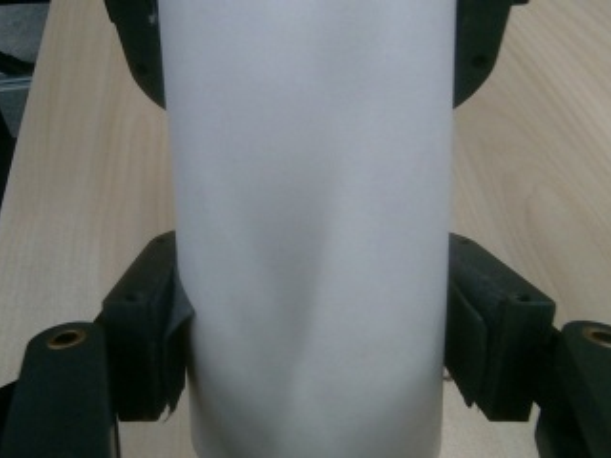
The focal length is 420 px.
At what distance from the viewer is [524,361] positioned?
2.53 inches

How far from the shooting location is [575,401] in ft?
0.177

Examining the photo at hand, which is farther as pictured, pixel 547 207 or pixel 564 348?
pixel 547 207

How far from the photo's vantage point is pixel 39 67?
0.234 meters

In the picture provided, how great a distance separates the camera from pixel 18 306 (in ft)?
0.521

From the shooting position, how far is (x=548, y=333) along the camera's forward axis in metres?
0.064

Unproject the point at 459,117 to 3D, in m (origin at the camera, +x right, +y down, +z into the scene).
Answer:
(0.083, -0.061, 0.233)

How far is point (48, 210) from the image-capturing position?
18.3cm

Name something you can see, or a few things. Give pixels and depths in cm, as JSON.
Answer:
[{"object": "cup", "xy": [312, 220], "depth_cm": 5.3}]

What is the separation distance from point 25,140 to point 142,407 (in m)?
0.203

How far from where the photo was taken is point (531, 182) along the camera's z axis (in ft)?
0.690

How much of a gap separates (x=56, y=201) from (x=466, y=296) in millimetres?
186

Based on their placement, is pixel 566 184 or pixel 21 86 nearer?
pixel 566 184

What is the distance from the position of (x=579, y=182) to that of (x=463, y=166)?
55 millimetres

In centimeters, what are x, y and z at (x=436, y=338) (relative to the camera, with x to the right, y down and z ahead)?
(2.0, 1.7, 6.4)

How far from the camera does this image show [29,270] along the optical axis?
0.168 meters

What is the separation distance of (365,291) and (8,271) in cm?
17.5

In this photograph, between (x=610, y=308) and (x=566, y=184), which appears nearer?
(x=610, y=308)
